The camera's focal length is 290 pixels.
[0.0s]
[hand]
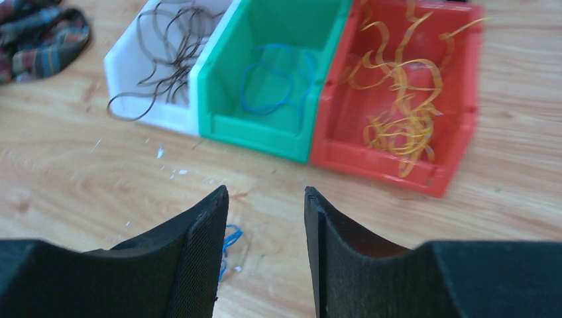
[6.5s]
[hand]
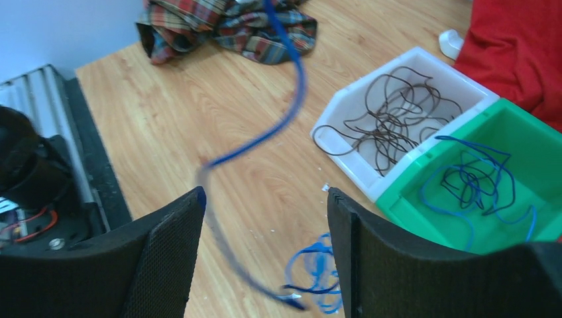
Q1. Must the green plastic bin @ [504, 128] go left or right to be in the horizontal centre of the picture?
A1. left

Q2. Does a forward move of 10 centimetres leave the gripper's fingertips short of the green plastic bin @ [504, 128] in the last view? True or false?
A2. true

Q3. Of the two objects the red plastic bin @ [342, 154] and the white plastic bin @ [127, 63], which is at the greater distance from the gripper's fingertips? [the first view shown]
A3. the white plastic bin

